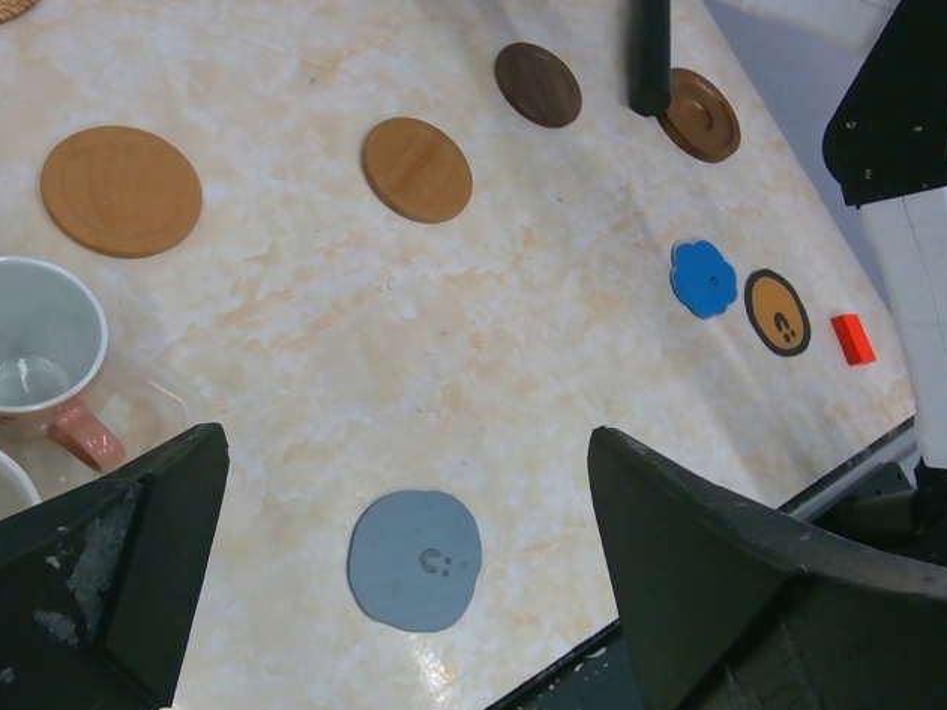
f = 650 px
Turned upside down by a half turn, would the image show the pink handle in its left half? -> No.
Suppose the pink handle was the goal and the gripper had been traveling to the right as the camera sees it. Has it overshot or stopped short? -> Overshot.
